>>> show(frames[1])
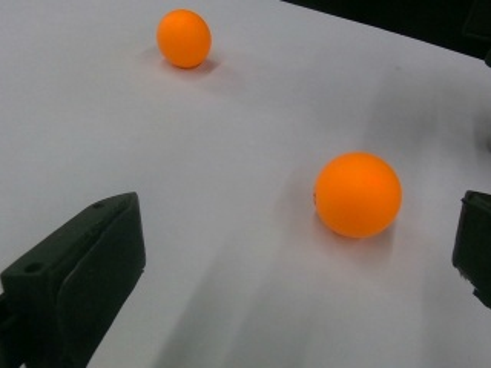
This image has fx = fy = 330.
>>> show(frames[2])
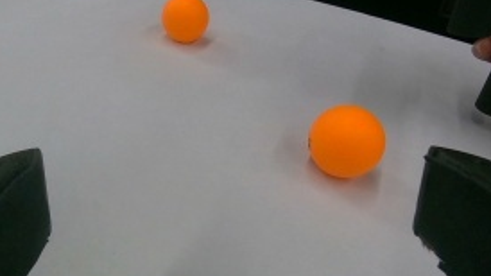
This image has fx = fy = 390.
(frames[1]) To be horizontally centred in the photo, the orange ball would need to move left.
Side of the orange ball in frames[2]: right.
